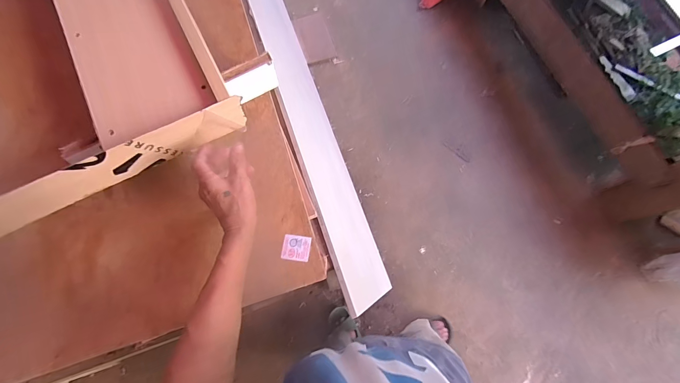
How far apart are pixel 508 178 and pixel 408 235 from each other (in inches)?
20.16

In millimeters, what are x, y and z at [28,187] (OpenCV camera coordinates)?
(-435, -5, 469)

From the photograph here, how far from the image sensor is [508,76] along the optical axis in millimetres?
1660

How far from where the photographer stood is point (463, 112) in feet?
5.283

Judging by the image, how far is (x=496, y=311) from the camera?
1335 mm

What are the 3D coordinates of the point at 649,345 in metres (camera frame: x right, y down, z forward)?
(1.154, 0.574, 1.253)

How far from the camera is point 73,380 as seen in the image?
1.259 m

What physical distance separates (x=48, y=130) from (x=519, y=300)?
154.0cm

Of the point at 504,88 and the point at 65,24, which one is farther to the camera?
the point at 504,88

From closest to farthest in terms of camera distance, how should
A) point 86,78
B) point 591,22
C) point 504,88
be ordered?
point 86,78, point 504,88, point 591,22

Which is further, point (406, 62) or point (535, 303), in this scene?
point (406, 62)

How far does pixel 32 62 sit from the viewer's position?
65.3 centimetres

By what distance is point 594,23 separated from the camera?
193.3 centimetres

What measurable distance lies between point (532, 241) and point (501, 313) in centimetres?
32.7

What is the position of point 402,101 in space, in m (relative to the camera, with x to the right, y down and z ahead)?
(0.301, -0.431, 1.611)

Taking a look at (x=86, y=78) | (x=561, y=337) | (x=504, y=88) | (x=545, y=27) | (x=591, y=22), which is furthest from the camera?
(x=591, y=22)

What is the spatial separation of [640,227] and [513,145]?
585mm

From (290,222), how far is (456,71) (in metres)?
1.448

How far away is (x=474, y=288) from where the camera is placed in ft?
4.468

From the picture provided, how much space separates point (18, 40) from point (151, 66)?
37.2cm

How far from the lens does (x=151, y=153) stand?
507 mm

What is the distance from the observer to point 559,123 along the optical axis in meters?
1.497

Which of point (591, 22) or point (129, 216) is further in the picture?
point (591, 22)
